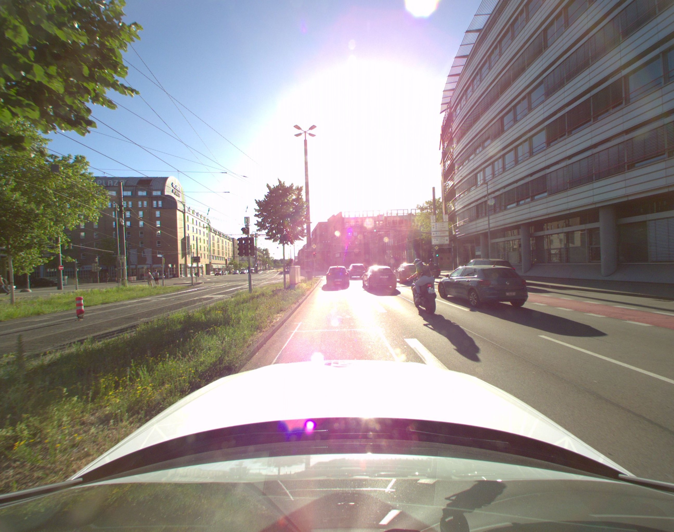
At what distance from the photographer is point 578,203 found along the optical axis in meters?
15.2

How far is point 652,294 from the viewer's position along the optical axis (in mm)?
10180

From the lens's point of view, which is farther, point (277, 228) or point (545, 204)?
point (545, 204)

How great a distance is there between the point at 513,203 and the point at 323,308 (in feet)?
69.6

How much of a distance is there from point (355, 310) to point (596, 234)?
17434 millimetres

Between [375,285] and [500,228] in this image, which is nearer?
[375,285]

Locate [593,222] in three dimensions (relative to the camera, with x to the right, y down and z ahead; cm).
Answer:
(1542, -254, 1546)

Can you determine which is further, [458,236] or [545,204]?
[458,236]

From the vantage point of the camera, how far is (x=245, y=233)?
14.6 metres

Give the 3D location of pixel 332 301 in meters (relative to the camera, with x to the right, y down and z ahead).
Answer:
(-0.39, 1.53, 10.46)

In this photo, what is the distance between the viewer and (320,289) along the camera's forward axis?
1587 cm

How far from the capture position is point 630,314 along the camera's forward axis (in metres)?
7.10

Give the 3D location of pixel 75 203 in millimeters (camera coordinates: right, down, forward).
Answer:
(-29785, -6733, 28179)

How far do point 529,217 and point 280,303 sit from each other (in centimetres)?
1962

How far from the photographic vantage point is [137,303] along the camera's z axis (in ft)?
45.5

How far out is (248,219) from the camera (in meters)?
14.8

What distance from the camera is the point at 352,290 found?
14.8 m

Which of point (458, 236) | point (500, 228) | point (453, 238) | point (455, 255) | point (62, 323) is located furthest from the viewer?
point (455, 255)

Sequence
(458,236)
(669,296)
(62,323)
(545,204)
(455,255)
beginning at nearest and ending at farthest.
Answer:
(62,323) → (669,296) → (545,204) → (458,236) → (455,255)

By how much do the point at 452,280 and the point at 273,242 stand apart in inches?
354

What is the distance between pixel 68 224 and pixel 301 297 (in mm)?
34107

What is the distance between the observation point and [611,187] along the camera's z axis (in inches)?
528

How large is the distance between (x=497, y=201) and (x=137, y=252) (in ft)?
277
